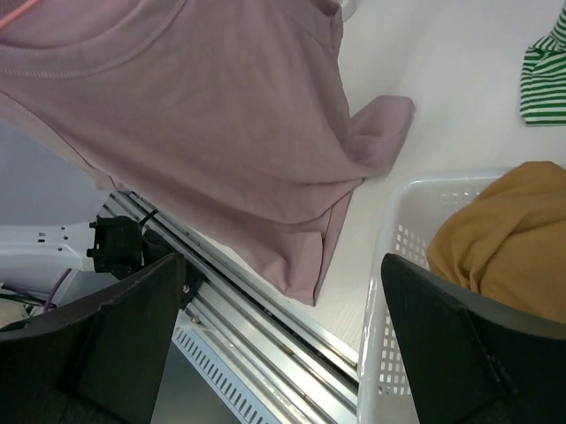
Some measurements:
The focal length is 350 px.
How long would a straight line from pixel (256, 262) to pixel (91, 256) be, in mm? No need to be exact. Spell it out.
Two hundred forty millimetres.
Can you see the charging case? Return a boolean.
False
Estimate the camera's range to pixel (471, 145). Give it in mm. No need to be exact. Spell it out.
Four hundred thirty-five millimetres.
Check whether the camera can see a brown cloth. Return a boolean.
True
